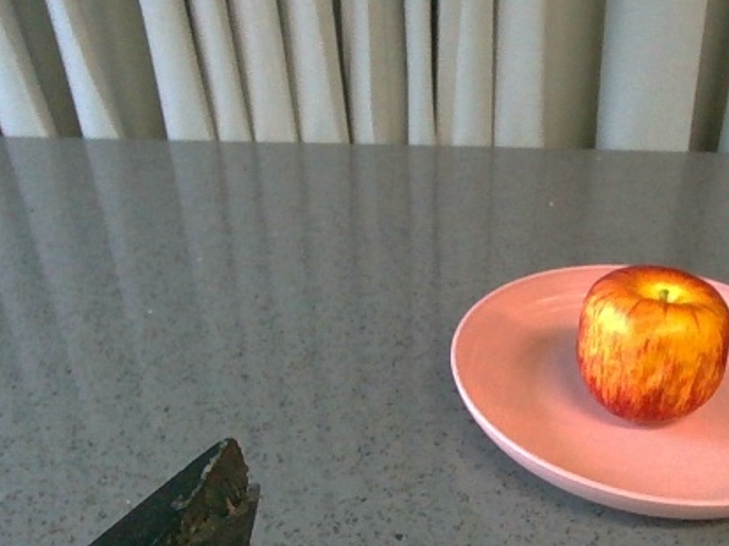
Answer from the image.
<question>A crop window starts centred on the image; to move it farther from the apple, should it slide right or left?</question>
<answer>left</answer>
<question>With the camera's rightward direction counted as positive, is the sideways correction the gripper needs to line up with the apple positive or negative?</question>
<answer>positive</answer>
